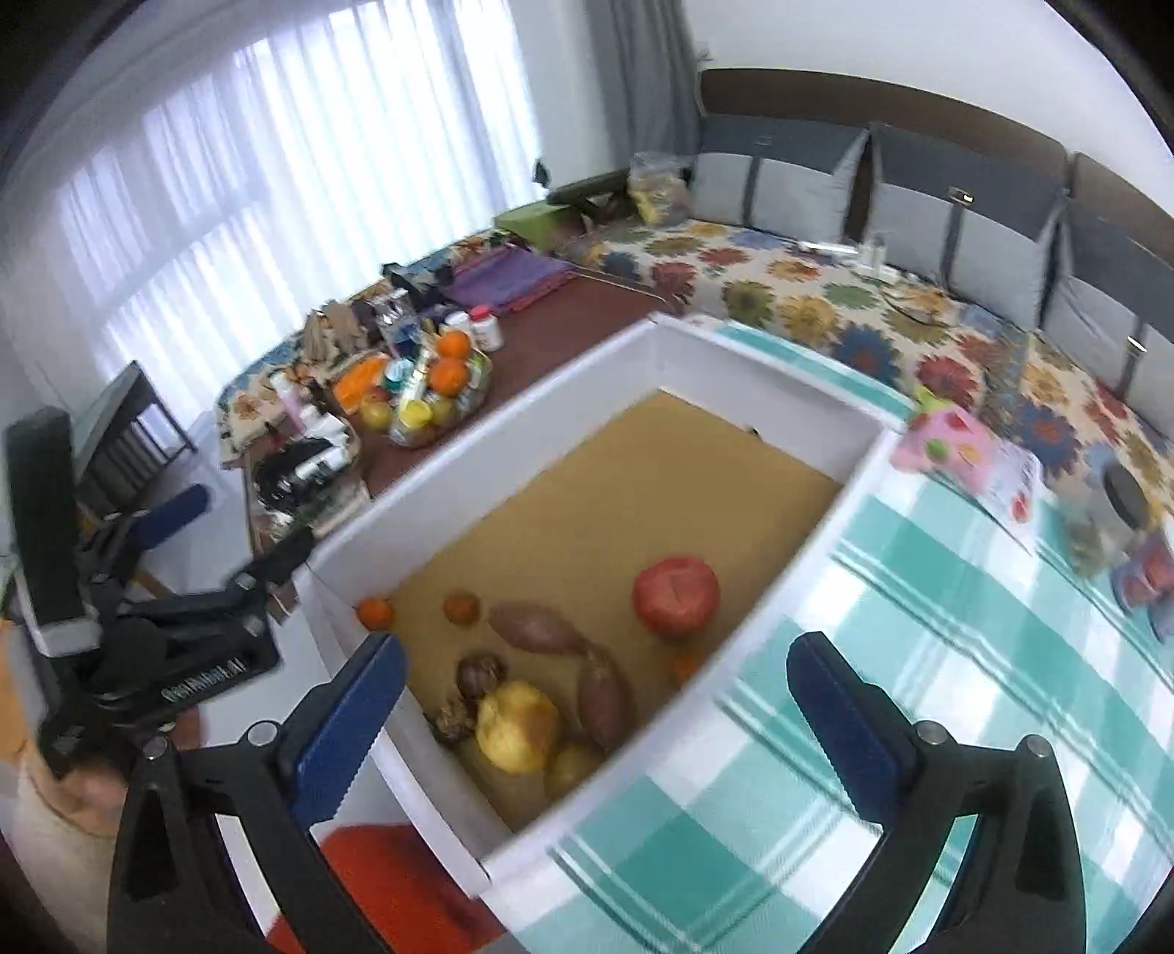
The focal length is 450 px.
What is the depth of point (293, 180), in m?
1.55
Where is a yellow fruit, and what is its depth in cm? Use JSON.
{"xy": [518, 727], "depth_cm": 27.4}
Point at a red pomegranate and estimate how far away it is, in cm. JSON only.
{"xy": [676, 595], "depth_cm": 32.3}
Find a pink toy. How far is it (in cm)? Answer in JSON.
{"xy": [954, 441], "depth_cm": 37.5}
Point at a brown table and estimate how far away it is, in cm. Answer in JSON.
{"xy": [558, 323], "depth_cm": 88.4}
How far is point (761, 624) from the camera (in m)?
0.25
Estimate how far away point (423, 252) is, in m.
2.40
